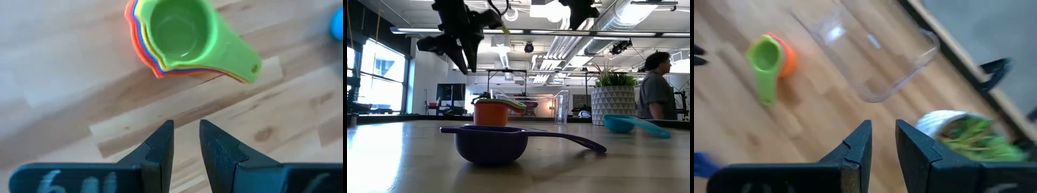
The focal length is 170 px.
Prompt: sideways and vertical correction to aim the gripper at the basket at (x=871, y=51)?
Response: left: 0.006 m, up: 0.013 m

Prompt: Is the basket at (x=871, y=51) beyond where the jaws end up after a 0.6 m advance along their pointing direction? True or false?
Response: false

